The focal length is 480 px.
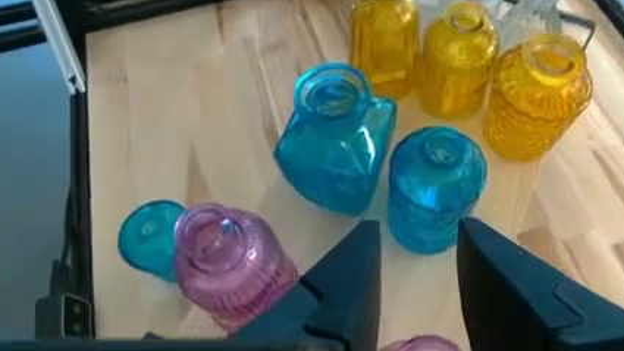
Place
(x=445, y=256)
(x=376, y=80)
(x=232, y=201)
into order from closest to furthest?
(x=445, y=256), (x=376, y=80), (x=232, y=201)

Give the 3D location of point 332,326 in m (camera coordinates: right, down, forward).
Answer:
(0.003, 0.019, 0.061)

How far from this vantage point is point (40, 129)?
5.681 feet

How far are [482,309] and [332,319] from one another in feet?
0.11

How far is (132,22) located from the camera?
726 mm

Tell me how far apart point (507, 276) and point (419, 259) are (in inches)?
11.49

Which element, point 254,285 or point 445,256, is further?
point 445,256

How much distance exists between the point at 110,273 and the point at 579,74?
0.49 meters

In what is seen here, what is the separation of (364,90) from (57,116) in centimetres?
171.3

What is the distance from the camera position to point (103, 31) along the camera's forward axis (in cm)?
72.4

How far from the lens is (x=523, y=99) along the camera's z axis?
1.059ft

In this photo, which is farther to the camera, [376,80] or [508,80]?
[376,80]

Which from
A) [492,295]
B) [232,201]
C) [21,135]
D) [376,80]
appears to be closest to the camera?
[492,295]

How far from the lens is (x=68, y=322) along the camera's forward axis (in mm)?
478

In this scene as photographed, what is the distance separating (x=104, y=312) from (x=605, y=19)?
0.74 meters

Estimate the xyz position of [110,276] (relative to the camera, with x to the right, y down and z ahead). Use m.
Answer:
(-0.211, 0.107, 0.542)

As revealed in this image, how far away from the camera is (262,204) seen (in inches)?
15.59

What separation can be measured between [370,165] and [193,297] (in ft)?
0.42

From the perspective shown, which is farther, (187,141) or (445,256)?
(187,141)

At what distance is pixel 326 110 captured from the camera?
0.28 meters

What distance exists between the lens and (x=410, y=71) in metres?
0.40

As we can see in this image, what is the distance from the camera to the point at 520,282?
0.230 feet

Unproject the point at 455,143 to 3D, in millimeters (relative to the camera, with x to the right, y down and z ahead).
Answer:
(91, -20, 291)
